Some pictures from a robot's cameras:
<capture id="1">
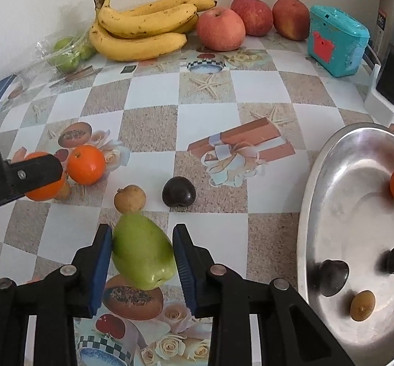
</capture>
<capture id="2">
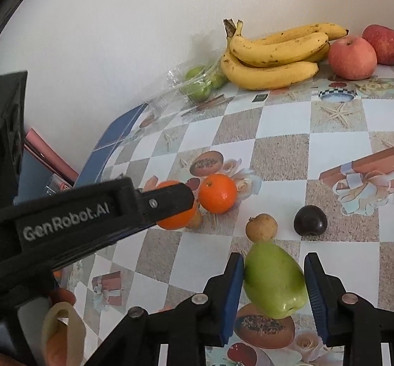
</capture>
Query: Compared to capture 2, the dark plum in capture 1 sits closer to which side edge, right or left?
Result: left
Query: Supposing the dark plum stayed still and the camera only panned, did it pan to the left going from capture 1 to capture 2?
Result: yes
